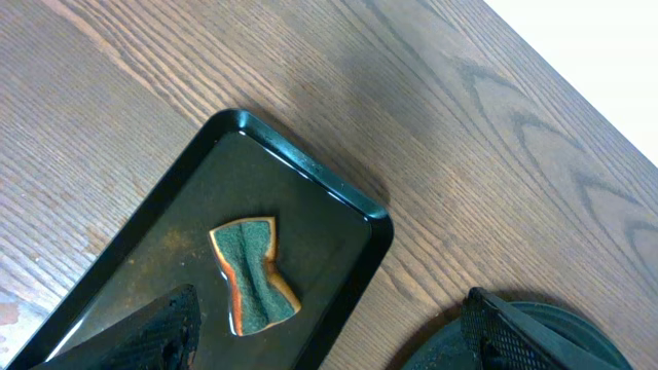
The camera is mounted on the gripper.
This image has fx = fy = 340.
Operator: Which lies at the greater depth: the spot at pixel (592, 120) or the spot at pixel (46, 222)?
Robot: spot at pixel (592, 120)
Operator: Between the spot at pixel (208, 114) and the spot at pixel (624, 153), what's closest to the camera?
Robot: spot at pixel (208, 114)
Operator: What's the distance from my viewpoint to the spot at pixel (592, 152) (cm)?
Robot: 42.1
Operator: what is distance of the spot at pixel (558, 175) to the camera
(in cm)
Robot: 40.3
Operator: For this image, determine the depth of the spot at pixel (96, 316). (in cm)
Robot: 26.6
